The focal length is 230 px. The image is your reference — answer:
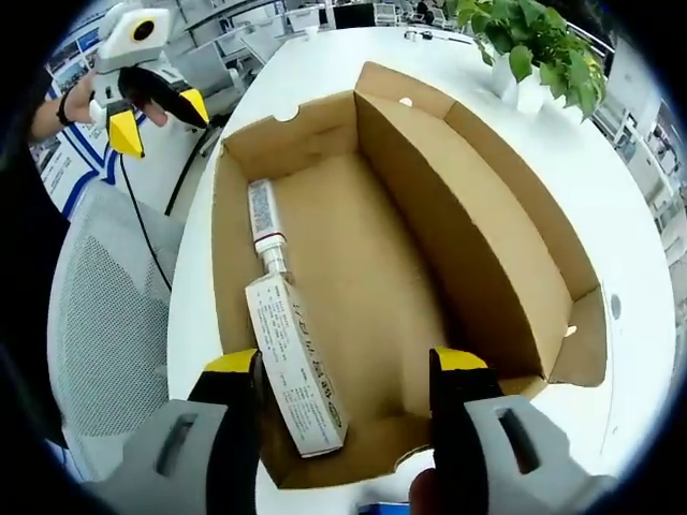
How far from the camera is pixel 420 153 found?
0.14 metres

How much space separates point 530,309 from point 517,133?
36.9 cm

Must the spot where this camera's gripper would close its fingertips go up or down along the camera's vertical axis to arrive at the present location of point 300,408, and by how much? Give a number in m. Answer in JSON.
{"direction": "down", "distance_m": 0.032}

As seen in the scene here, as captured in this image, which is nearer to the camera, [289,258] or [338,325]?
[338,325]

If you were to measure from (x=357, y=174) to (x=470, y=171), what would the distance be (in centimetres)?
12.9

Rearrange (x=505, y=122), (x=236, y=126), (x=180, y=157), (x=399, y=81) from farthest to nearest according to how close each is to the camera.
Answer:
(x=180, y=157) → (x=236, y=126) → (x=505, y=122) → (x=399, y=81)

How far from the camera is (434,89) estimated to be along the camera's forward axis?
21.6 cm

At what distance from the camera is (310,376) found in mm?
114

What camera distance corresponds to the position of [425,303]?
0.18m

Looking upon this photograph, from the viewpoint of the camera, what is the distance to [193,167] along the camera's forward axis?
5.281ft

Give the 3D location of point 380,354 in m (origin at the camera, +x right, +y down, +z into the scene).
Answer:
(0.029, 0.081, 0.169)

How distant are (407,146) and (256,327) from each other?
166 mm

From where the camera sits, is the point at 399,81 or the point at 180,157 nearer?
the point at 399,81

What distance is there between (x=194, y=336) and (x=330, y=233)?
18.7cm

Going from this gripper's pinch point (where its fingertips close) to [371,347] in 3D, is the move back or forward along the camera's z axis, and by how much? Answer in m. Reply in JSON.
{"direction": "forward", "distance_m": 0.044}

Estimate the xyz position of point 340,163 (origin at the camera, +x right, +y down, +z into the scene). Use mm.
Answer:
(-4, -112, 264)

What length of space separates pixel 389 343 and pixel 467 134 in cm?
26.7

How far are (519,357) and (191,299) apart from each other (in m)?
0.30

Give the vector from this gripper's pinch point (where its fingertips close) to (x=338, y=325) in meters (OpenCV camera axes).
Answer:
(-0.016, 0.004, 0.055)

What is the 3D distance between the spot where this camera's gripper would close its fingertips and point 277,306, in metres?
0.06

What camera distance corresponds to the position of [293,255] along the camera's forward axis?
21.6 centimetres

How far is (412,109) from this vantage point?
22.4 cm

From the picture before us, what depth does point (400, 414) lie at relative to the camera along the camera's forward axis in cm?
14.3

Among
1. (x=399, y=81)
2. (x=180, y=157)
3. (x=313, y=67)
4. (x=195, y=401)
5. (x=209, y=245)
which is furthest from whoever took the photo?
(x=180, y=157)

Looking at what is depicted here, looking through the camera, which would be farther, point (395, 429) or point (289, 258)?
point (289, 258)

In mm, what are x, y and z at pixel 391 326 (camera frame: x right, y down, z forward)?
(39, 60, 178)

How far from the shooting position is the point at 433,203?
153 millimetres
